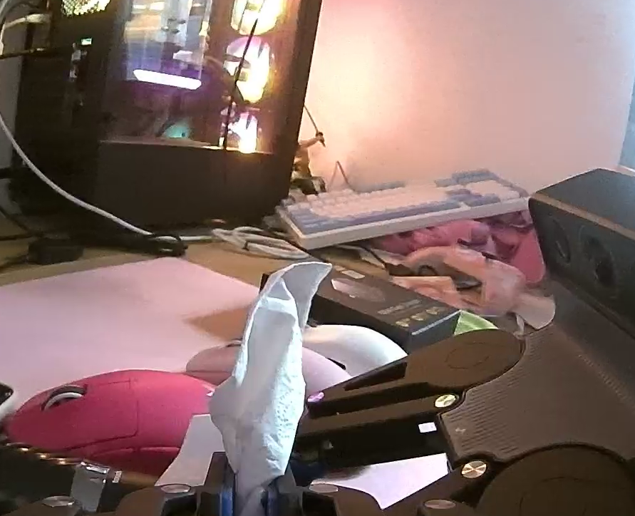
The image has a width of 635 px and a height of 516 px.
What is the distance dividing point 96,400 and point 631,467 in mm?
184

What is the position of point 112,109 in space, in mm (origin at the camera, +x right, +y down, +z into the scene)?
(-206, -161, 512)

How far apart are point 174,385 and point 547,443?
0.480ft

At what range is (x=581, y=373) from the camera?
5.81 inches

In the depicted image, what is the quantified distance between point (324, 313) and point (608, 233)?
10.17 inches

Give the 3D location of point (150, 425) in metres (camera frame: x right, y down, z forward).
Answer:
(-0.062, 0.062, 0.186)

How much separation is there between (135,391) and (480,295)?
1.495ft

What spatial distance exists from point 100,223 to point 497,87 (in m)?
0.69

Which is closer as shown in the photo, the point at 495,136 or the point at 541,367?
the point at 541,367

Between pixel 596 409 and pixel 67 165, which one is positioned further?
pixel 67 165

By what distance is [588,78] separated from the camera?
792 mm

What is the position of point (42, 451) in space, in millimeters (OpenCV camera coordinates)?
(-94, 65, 157)

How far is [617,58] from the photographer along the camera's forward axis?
763mm

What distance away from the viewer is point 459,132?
2.957 ft

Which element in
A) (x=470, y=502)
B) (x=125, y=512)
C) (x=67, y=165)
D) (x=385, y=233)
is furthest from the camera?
(x=385, y=233)

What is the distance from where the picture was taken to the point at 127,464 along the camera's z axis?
176mm

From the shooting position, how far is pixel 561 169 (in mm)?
825

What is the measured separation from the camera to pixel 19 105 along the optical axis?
57.4 centimetres

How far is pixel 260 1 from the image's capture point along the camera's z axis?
0.73m

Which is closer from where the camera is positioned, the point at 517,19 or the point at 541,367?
the point at 541,367

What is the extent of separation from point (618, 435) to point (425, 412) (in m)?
0.07

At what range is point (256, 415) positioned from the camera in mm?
121

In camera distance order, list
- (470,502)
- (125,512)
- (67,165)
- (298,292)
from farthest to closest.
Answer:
1. (67,165)
2. (298,292)
3. (470,502)
4. (125,512)
